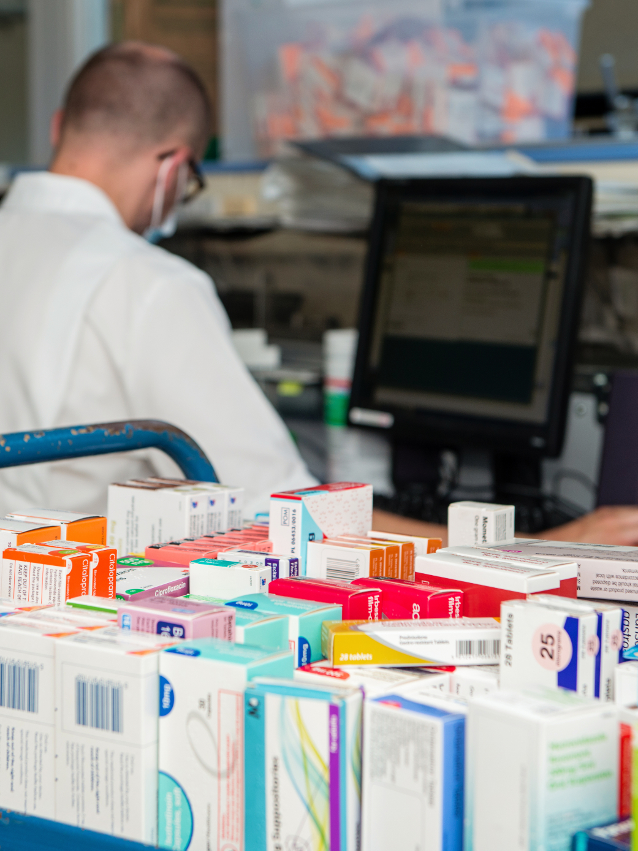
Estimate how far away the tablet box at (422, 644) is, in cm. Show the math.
Edges: (323, 643), (501, 641)
Actual size: about 9.6 cm
Size in pixels = sqrt((501 - 323)^2 + (643 - 641)^2) = 178 px
Focal length: about 2000 px
Depth = focal length * actual size / size in pixels = 2000 * 9.6 / 178 = 107.9 cm
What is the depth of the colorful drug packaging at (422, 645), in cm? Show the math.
Edges: (322, 641), (500, 641)
Actual size: about 9.6 cm
Size in pixels = 500 - 322 = 178 px
Depth = focal length * actual size / size in pixels = 2000 * 9.6 / 178 = 107.9 cm
